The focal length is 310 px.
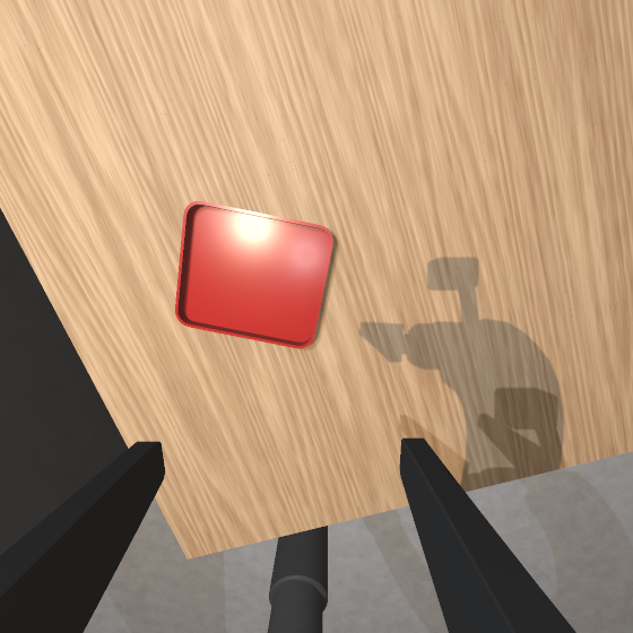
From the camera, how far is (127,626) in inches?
63.46

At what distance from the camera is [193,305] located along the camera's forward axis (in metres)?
0.380

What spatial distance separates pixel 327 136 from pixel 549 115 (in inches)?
9.23

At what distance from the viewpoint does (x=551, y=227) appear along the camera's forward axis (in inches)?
13.66

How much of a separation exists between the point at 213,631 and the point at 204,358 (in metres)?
2.025

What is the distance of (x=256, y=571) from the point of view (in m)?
1.494

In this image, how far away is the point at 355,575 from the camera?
147.8 cm

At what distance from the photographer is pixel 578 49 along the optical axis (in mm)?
308

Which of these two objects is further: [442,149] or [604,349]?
[604,349]

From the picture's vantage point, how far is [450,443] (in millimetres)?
414

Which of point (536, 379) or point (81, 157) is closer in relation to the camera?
point (81, 157)

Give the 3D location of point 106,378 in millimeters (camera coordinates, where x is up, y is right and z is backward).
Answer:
(-83, -281, -410)

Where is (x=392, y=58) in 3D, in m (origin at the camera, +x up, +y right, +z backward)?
(0.266, 0.079, -0.315)

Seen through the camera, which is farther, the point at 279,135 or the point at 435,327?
the point at 435,327

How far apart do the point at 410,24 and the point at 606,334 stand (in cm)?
41.2

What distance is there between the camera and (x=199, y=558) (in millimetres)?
1490

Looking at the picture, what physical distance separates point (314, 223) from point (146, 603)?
2170 millimetres
